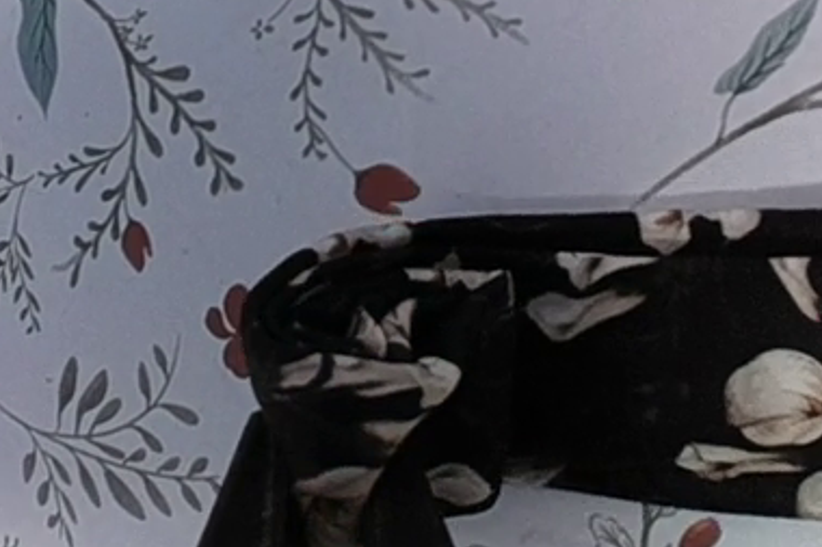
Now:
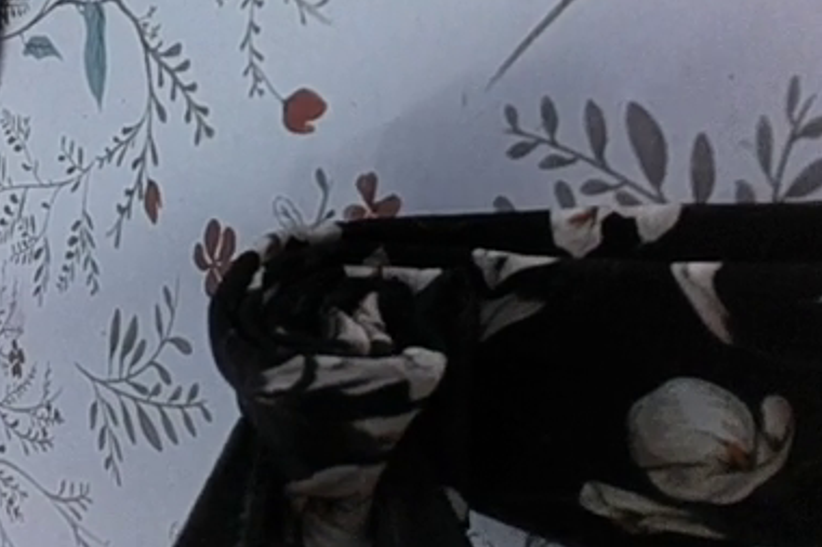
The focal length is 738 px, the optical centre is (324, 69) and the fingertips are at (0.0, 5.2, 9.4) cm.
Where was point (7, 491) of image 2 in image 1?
out of view
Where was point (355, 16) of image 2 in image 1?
[465, 100]
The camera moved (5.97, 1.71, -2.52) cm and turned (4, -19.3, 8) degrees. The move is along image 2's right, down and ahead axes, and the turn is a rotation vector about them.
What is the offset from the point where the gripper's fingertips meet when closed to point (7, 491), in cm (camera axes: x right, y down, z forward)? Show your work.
In image 1: out of view, so can't triangulate
Estimated depth ≈ 22.4 cm
Right of the camera ≈ -11.7 cm
Down from the camera ≈ 15.5 cm
Offset = (right, down, depth) − fingertips = (-11.7, 15.5, 22.4) − (0.0, 5.2, 9.4) = (-11.7, 10.3, 13.0) cm
Between the fingers? no
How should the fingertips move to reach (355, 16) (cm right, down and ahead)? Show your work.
In image 1: (465, 100)
Lens distortion: small
With the camera's turn undone = (465, 100) rotated by (-4, 19.3, -8) degrees = (760, 118)
Disparity in x = 760 − 355 = 405 px
Pixels from centre = 760 − 324 = 436 px
Depth = (focal length × move right − pixels from centre × move ahead) ÷ disparity = (738 × 5.97 − 436 × (-2.52)) ÷ 405 = (4405.86 − (-1098.72)) ÷ 405 = 5504.58 ÷ 405 = 13.6 cm
Right of the camera = (x − centre x) × depth ÷ focal length = (355 − 324) × 13.6 ÷ 738 = 0.6 cm
Down from the camera = (y − centre y) × depth ÷ focal length = (16 − 69) × 13.6 ÷ 738 = -1.0 cm
Offset = (right, down, depth) − fingertips = (0.6, -1.0, 13.6) − (0.0, 5.2, 9.4) = (0.6, -6.2, 4.2) cm
Between the fingers? no
